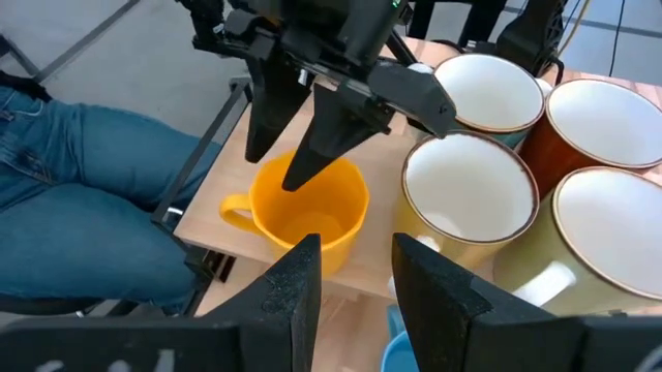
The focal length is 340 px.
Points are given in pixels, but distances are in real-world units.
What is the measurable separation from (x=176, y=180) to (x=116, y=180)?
42.7 centimetres

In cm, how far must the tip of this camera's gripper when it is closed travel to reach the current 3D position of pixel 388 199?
26.7

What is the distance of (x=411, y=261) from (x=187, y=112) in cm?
174.2

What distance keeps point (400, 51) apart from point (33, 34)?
7.785 feet

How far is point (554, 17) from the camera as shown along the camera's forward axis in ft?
1.55

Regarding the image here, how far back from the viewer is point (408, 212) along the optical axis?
0.23 m

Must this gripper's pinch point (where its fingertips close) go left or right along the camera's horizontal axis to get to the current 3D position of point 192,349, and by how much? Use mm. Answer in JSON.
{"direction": "left", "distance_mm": 25}

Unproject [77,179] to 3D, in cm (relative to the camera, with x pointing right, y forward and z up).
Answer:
(-49.3, 64.8, 1.6)

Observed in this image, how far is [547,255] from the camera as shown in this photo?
8.70 inches

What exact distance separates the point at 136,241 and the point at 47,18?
7.393 ft

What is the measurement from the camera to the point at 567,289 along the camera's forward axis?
0.22 m

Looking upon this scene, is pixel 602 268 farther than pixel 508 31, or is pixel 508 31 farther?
pixel 508 31

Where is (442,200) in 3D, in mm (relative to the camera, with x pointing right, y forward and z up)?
(76, 225, -9)

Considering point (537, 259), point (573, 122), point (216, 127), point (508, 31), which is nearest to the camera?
point (537, 259)

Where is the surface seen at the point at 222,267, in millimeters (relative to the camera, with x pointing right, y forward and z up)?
(-147, 463, -111)

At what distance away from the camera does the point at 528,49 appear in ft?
1.66

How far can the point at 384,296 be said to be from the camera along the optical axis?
0.31 metres

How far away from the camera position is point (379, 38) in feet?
0.68

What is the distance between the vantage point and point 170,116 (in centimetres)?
160.8

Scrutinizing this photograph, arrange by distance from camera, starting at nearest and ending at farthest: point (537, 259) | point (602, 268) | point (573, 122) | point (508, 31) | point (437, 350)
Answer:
point (437, 350)
point (602, 268)
point (537, 259)
point (573, 122)
point (508, 31)

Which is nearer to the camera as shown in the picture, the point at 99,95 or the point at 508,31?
the point at 508,31

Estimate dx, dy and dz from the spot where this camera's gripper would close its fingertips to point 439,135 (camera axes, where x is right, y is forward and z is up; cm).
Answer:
(5.5, 8.8, 4.9)

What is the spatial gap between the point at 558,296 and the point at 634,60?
2433 mm

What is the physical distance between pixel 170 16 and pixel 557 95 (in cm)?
237.3

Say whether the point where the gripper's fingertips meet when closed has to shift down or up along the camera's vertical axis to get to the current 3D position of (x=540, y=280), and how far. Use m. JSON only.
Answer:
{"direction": "down", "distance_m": 0.041}

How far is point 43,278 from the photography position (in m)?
0.57

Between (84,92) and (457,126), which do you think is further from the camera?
(84,92)
